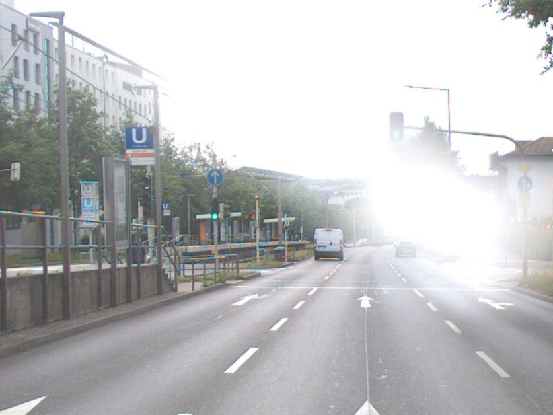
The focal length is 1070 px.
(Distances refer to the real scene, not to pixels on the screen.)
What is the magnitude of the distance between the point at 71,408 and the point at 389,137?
31274 mm

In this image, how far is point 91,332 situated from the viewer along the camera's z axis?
56.1 ft

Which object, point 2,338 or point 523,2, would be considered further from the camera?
point 523,2

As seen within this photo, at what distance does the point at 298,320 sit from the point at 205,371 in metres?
7.81

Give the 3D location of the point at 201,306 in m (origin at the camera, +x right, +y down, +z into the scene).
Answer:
(-1.64, 2.07, 23.71)

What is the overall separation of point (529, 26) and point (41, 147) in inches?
2418

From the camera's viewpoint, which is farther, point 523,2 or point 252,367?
point 523,2

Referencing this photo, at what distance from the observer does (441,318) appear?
67.6 feet

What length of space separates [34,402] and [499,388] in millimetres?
4655

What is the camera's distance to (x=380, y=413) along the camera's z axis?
9.35 meters

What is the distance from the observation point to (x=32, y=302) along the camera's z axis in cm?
1704

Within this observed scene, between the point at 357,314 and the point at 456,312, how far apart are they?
2.33 metres

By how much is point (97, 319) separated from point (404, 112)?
922 inches

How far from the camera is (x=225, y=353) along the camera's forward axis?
47.0 ft

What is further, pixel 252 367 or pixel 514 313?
pixel 514 313

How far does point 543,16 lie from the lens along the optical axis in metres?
21.9

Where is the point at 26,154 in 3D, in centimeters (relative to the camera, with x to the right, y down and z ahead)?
(-1801, -362, 8019)

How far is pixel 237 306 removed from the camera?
2390 cm

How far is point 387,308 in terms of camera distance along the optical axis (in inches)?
914

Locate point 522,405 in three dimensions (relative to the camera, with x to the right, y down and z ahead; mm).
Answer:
(2311, 1776, 9809)

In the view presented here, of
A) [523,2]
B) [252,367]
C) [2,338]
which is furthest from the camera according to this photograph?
[523,2]

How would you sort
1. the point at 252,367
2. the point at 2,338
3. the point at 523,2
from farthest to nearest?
the point at 523,2 > the point at 2,338 > the point at 252,367

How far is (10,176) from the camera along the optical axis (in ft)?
257
